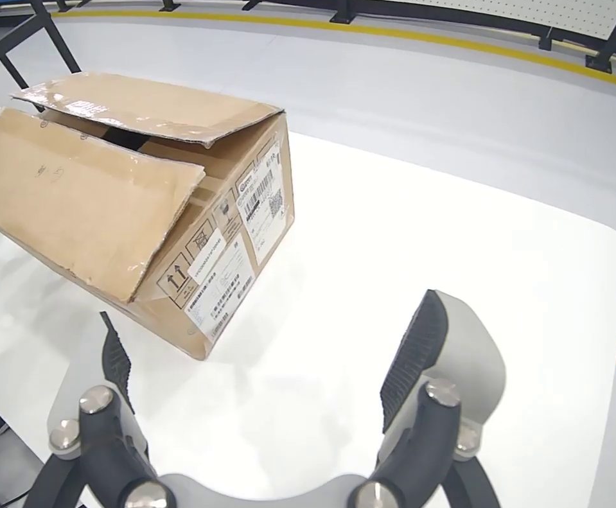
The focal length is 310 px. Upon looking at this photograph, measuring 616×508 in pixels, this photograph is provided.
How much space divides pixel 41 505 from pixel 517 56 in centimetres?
247.2

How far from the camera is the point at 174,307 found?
10.52 inches

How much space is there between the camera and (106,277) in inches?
8.91

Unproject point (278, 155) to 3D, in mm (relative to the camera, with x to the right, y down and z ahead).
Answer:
(-32, -102, 334)

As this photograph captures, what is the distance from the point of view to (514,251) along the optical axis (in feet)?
1.336

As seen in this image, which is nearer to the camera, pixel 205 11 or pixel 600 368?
pixel 600 368

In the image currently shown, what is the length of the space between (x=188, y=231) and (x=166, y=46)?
97.00 inches

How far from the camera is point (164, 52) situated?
2.042 metres

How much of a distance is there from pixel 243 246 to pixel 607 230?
0.472 meters

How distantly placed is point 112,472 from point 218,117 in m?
0.296

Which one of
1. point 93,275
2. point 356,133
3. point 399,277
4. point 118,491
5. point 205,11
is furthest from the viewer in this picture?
point 205,11

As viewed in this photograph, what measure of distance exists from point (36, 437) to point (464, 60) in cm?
232.8

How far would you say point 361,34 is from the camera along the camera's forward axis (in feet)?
6.730

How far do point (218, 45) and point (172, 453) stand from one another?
7.883 ft

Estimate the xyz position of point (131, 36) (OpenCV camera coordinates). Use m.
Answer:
(-1.302, -1.613, 2.218)

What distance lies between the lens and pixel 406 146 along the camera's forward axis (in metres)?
1.462

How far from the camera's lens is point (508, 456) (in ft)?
0.937

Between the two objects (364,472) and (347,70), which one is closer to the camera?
(364,472)

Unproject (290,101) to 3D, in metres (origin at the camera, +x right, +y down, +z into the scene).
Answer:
(-0.098, -0.794, 1.681)

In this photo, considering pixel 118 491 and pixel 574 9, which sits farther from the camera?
pixel 574 9

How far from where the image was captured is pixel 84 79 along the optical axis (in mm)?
365

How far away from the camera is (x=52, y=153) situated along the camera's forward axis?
283mm

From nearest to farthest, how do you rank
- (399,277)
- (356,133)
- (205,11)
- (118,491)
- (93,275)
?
(118,491)
(93,275)
(399,277)
(356,133)
(205,11)
